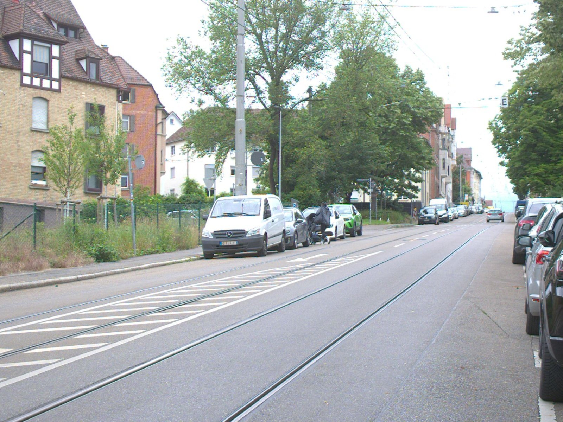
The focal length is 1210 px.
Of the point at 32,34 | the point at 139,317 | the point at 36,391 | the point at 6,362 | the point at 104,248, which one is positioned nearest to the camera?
the point at 36,391

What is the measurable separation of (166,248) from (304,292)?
17.1m

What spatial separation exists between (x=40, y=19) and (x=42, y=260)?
41.9 m

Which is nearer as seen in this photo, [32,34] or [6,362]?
[6,362]

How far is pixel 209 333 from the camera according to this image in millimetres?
13859

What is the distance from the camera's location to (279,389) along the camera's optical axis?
384 inches

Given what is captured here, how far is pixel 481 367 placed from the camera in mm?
11233

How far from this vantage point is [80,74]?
68172 mm

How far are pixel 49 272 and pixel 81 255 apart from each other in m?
2.85

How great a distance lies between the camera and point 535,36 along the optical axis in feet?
106

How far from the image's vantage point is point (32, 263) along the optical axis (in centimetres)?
2655

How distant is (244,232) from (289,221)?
8.99ft

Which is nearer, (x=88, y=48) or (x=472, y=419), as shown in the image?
(x=472, y=419)

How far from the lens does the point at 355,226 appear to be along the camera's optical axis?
51.8 metres

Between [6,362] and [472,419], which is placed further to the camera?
[6,362]

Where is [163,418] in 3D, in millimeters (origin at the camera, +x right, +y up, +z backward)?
(-831, -1451, -8482)

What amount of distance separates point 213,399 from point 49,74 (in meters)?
59.5

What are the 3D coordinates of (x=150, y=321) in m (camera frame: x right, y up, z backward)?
(-1.68, -1.41, -15.50)

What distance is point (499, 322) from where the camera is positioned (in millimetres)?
15834

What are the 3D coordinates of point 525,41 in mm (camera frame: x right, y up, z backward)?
(6529, 4519, -32289)

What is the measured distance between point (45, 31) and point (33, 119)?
499 centimetres

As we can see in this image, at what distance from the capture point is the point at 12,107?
64590 millimetres

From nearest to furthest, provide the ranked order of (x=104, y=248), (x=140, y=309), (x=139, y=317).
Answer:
(x=139, y=317), (x=140, y=309), (x=104, y=248)
